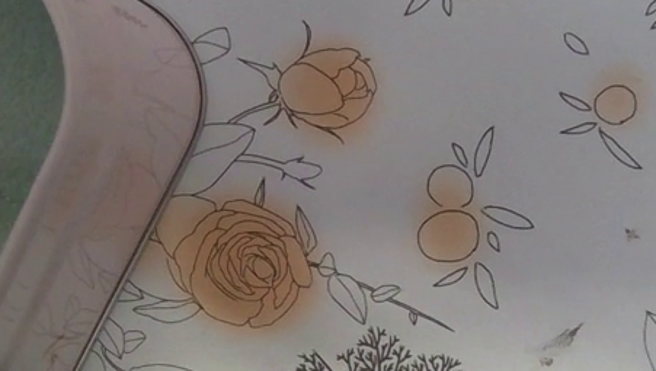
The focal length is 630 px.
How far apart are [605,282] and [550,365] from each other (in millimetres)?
21

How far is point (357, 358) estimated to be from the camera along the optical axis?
131 mm

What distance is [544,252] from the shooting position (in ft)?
0.42

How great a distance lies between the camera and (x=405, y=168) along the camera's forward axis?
127 millimetres

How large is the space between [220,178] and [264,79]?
2.2 centimetres

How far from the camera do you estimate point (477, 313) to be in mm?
129

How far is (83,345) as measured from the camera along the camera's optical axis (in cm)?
13.2

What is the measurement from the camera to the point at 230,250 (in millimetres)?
130

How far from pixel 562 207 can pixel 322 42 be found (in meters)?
0.06

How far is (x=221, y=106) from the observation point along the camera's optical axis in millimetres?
128

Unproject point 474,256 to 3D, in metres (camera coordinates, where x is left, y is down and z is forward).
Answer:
(-0.031, 0.015, 0.128)

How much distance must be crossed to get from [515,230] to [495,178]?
0.01 metres

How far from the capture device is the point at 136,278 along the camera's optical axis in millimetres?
132

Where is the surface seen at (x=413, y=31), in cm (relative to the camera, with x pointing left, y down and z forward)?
(-1.7, -3.0, 12.5)

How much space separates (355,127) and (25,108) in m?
0.07

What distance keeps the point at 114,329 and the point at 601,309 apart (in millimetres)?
103

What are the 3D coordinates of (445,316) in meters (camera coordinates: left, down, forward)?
(-0.025, 0.028, 0.129)

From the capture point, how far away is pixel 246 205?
0.13 m
